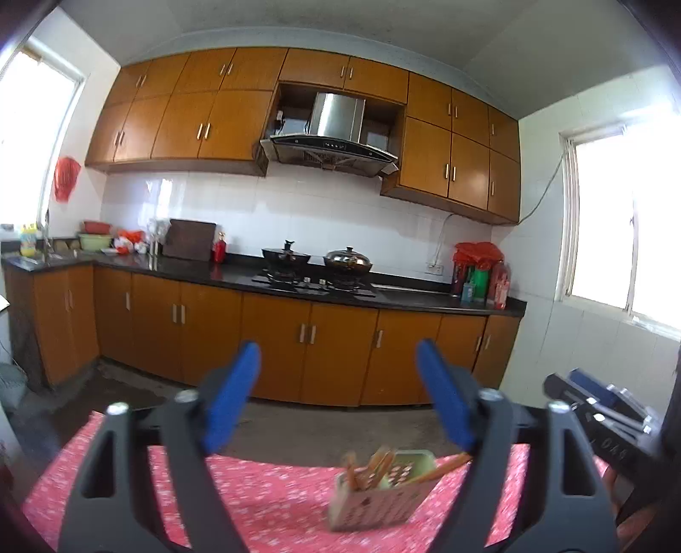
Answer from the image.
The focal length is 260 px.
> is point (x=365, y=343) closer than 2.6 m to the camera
Yes.
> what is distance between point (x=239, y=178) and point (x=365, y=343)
1.49 m.
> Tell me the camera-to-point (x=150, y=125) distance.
1.29 m.
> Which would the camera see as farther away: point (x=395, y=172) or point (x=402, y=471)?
Point (x=395, y=172).
